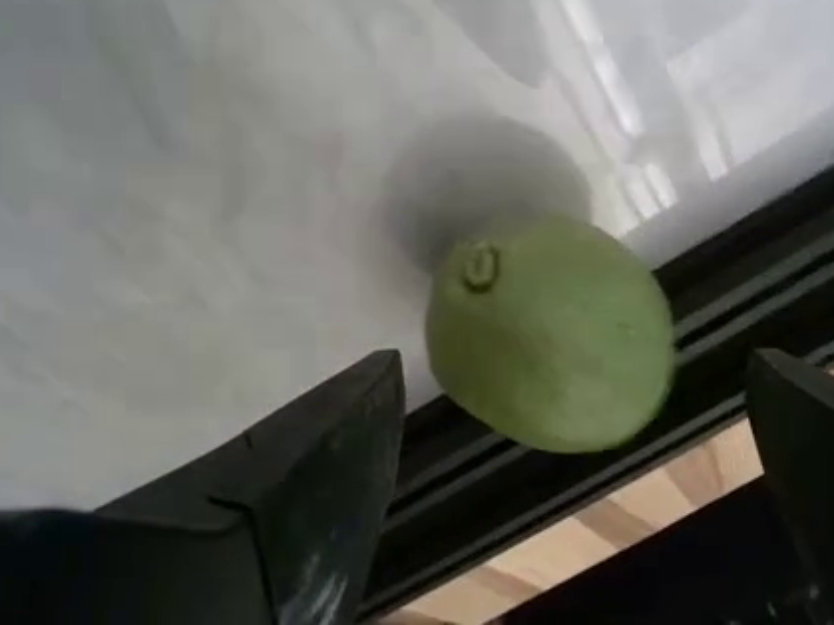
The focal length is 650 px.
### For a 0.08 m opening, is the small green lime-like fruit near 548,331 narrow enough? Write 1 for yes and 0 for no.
1

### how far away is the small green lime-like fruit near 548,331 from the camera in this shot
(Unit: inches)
It's about 4.8 in away.

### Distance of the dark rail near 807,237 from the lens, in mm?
I'd say 186 mm.

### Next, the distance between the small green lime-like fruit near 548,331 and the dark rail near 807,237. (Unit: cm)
roughly 10.4 cm

